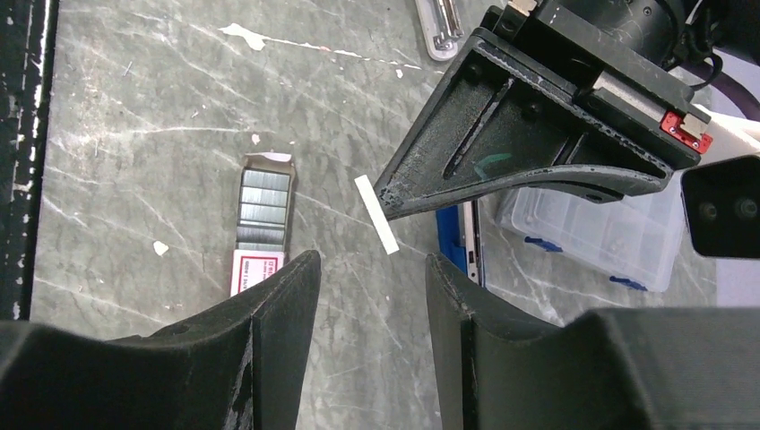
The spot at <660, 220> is 4.1 centimeters above the table.
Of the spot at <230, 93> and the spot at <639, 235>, the spot at <230, 93> is lower.
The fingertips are 17.9 centimeters off the table.
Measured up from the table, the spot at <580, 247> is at 4.1 centimeters.
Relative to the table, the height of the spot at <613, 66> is 21.9 centimeters.
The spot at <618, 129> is 21.2 centimeters above the table.
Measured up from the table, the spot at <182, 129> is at 0.0 centimeters.
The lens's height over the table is 32.1 centimeters.
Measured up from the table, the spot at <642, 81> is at 22.2 centimeters.
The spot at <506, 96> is 18.8 centimeters above the table.
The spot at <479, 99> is 18.0 centimeters above the table.
